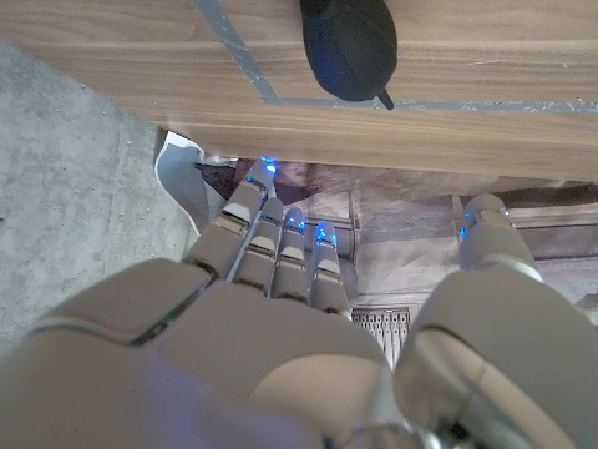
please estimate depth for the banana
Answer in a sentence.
No banana in view, so I can't say.

Work out how far the spot at pixel (x=396, y=334) is from the camera's viewpoint. Tell me briefly.
45.4cm, roughly.

which one closer to camera, the spot at pixel (x=442, y=80) or the spot at pixel (x=19, y=53)? Answer in a sentence.
The spot at pixel (x=442, y=80) sits closer.

Find the air blower. Give the pixel, then the depth in cm.
(x=350, y=49), 15.0cm

